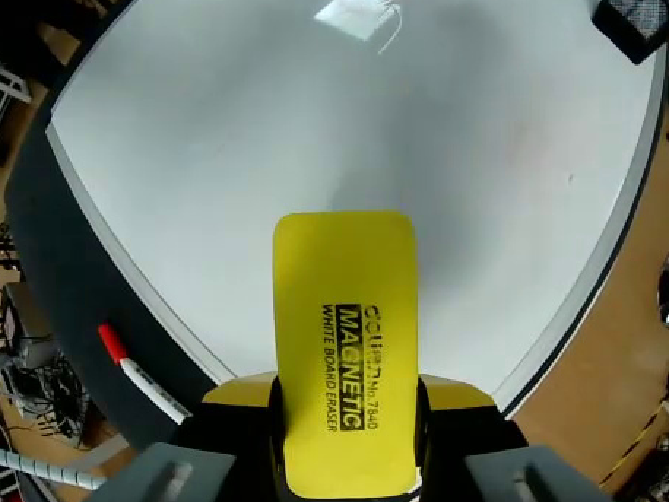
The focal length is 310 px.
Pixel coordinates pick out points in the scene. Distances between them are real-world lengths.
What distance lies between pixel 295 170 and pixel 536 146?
0.171 m

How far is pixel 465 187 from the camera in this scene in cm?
18.2

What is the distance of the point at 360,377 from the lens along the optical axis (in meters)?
0.089

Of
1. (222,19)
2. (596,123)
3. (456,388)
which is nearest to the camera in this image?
(456,388)

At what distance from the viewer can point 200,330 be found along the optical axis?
0.672 ft

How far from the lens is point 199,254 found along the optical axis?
0.207m

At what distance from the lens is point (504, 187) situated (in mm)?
178

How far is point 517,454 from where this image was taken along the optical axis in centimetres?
4.9

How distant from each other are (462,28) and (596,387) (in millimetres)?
327

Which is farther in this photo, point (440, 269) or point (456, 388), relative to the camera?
point (440, 269)

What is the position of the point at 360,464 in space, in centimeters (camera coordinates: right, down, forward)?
(0.8, 7.1, 8.4)

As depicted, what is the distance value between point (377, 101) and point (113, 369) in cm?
33.0

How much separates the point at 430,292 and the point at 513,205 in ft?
0.267

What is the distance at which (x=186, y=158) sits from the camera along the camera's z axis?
0.695ft

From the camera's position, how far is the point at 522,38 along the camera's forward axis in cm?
17.6

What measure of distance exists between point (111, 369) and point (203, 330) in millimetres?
139

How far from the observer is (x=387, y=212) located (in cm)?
9.8

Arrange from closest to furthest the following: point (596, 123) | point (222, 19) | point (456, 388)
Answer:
point (456, 388), point (596, 123), point (222, 19)

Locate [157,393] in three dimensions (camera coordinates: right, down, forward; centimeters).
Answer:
(-14.9, 11.9, 20.6)

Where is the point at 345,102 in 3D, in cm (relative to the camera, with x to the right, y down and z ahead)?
(0.7, -10.2, 19.5)

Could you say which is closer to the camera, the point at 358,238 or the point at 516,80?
the point at 358,238

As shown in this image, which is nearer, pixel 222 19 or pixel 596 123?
pixel 596 123

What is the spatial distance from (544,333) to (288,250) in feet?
0.605
